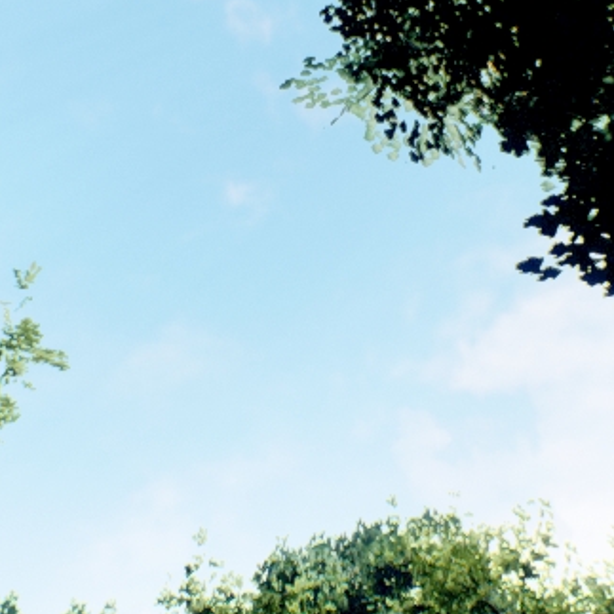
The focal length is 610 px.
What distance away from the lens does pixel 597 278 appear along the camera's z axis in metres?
9.40

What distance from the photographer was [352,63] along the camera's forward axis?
49.7ft

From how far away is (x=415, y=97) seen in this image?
15179 millimetres

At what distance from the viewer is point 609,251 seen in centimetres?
1143

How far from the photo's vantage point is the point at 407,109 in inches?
662

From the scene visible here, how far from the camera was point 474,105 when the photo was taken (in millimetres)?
16149

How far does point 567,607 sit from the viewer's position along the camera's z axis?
7762 centimetres

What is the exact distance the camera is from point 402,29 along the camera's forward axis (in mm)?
13154
